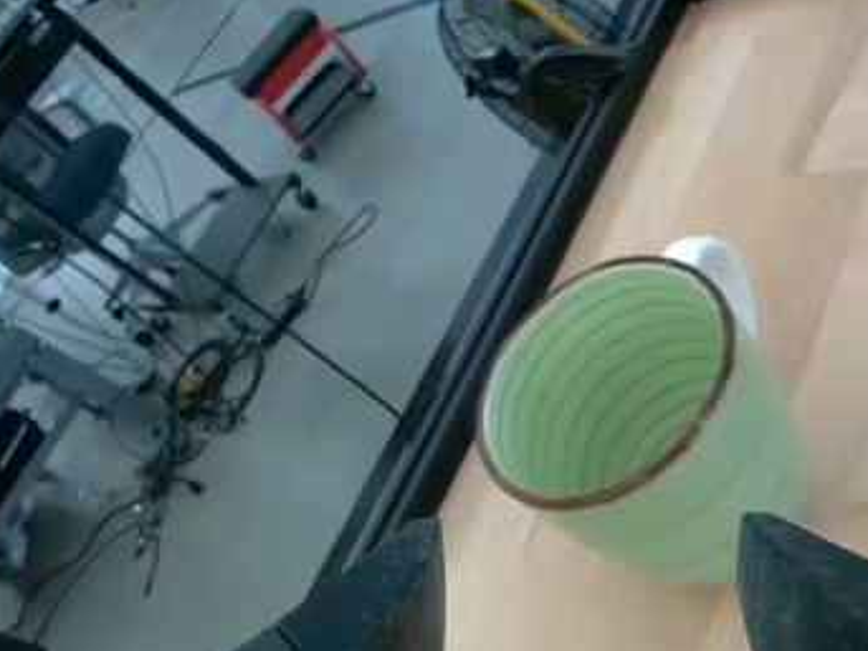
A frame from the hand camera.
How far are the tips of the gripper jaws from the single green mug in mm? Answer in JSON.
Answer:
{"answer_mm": 196}
